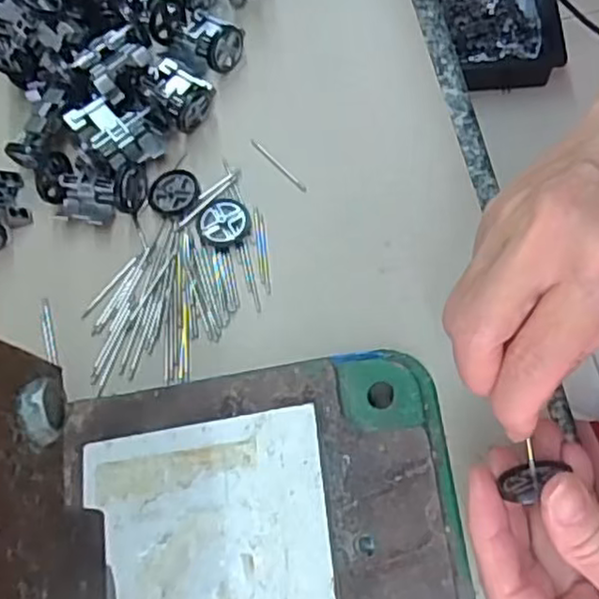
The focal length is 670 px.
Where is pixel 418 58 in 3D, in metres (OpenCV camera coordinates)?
(0.072, -0.144, 0.388)

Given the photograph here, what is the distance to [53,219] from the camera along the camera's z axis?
388 millimetres

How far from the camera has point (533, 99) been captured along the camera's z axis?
1.122 meters

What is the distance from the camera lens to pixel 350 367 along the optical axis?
12.10 inches

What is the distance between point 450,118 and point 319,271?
0.117 m

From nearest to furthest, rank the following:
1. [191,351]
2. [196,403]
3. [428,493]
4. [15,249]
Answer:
[428,493]
[196,403]
[191,351]
[15,249]

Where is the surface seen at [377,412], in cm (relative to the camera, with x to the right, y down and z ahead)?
(3.6, 4.9, 30.0)

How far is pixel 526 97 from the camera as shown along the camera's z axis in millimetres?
1124

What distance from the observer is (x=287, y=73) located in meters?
0.401

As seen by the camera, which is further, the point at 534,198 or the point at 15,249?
the point at 15,249

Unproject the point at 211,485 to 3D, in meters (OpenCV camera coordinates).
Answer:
(-0.032, 0.072, 0.278)

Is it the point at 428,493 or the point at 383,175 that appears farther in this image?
the point at 383,175

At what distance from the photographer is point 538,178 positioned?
0.729ft

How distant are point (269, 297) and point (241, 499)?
0.114 meters

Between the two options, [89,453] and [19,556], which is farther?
[89,453]

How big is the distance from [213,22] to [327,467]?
27.6 cm

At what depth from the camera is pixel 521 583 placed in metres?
0.228

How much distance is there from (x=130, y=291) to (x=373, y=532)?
0.591 feet

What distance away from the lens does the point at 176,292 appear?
1.193 ft

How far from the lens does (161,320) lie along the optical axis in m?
0.361

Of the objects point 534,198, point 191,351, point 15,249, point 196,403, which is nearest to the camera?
point 534,198

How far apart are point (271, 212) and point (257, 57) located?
106 millimetres

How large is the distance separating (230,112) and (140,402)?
0.590ft
